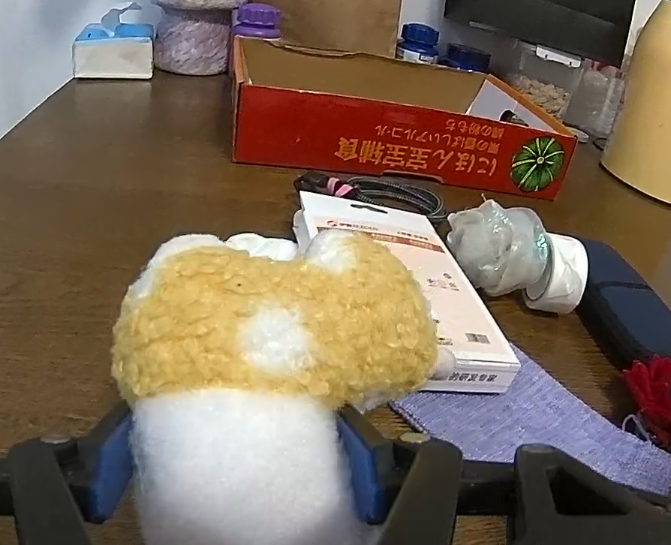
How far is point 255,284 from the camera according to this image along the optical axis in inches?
5.52

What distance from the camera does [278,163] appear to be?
0.480 meters

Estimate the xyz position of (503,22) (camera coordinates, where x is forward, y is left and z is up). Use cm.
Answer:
(69.3, -24.2, 33.8)

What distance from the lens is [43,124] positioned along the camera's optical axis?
1.624 ft

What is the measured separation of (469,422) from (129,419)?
7.28 inches

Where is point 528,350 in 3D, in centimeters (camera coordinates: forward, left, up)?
(33.1, -12.1, -4.7)

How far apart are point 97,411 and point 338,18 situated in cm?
64.3

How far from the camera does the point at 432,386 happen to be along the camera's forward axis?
26.9 centimetres

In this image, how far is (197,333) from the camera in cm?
12.8

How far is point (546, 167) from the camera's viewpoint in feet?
1.716

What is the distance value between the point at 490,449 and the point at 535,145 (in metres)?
0.347

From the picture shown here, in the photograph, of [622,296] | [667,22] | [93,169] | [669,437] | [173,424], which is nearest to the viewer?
[173,424]

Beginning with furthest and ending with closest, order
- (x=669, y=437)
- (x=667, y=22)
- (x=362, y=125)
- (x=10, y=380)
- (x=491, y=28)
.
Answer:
1. (x=491, y=28)
2. (x=667, y=22)
3. (x=362, y=125)
4. (x=669, y=437)
5. (x=10, y=380)

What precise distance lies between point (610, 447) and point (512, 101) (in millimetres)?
478

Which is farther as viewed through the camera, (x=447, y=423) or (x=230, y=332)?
(x=447, y=423)

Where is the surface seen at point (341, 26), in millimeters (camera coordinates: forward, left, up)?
(717, -18, 335)

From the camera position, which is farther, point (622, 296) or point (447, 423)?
point (622, 296)

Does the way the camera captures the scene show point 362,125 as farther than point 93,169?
Yes

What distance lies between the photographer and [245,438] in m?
0.118

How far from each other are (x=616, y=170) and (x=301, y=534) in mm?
710

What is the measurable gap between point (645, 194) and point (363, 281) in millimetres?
648

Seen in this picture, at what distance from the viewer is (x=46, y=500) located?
7.1 cm

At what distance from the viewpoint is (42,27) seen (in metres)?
0.739
